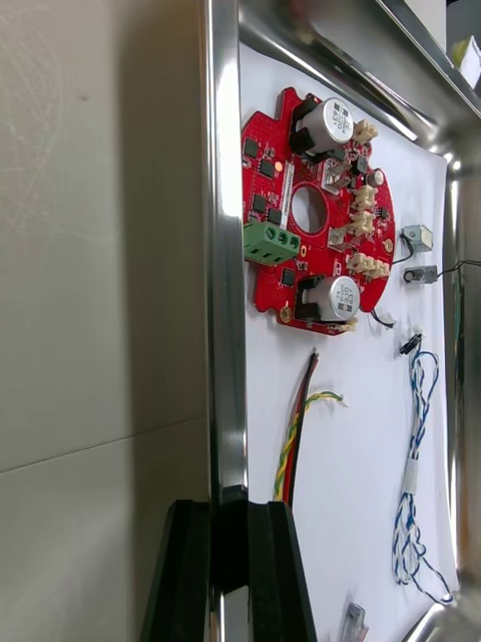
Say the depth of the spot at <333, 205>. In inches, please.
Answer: The camera is 6.8 in from the spot at <333, 205>.
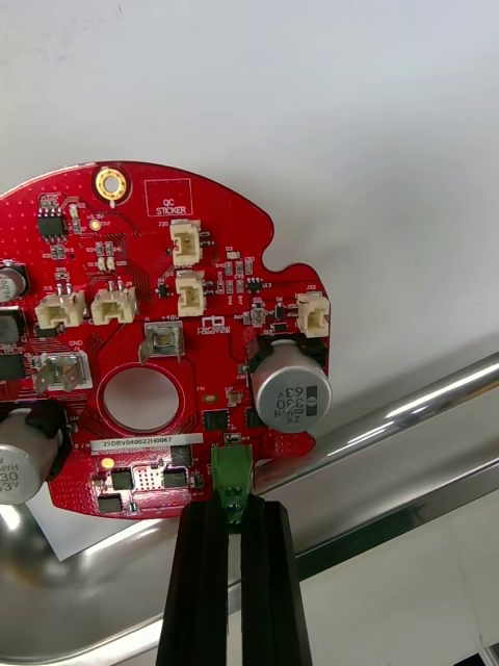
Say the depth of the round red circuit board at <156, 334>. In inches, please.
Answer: The camera is 3.9 in from the round red circuit board at <156, 334>.
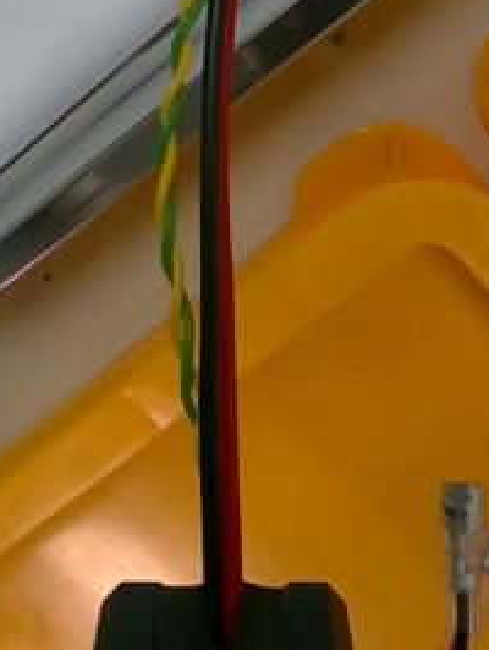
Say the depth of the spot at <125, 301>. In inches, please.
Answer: The camera is 11.5 in from the spot at <125, 301>.
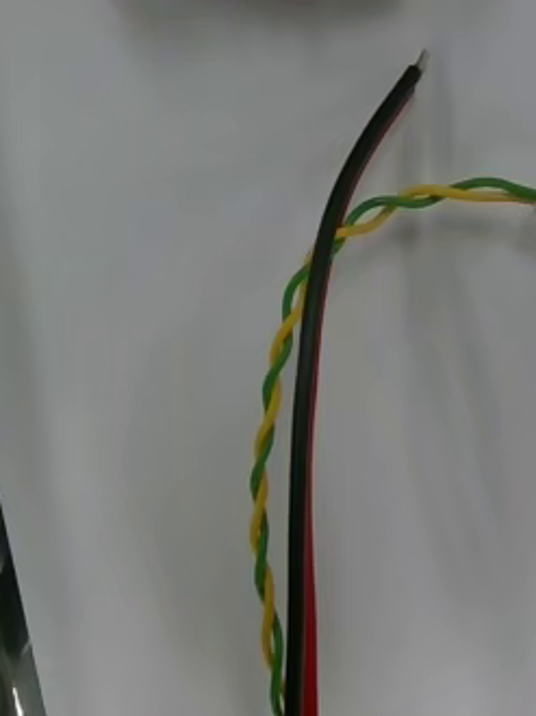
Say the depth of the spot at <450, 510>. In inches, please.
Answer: The camera is 4.6 in from the spot at <450, 510>.
